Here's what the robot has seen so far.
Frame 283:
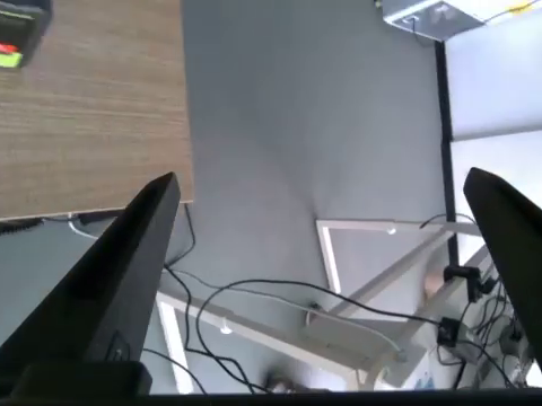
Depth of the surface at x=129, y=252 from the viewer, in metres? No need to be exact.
0.1 metres
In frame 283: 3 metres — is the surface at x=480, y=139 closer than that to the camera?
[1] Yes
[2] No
[1]
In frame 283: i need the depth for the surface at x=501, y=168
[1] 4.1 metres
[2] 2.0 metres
[2]
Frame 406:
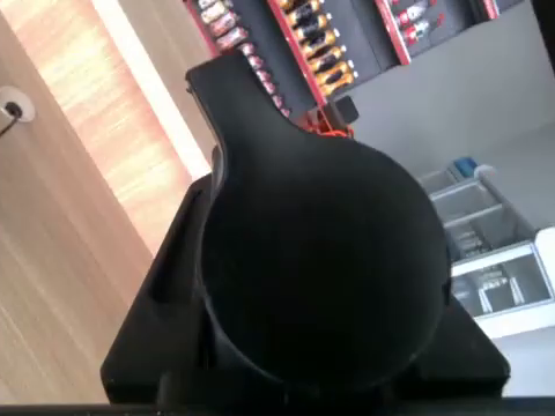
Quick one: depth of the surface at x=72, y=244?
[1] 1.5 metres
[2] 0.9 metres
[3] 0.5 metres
[3]
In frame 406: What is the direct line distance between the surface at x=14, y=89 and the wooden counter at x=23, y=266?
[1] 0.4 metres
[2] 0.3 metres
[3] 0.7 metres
[2]
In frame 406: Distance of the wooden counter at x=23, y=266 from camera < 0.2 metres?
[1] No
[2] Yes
[1]
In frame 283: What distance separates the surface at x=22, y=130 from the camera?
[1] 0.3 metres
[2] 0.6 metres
[1]
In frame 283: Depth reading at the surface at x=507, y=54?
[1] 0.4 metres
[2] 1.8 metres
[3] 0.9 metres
[2]
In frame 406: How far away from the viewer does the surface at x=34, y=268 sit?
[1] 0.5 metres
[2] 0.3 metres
[1]
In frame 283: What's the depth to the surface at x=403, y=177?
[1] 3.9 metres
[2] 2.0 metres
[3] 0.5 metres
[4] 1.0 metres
[2]
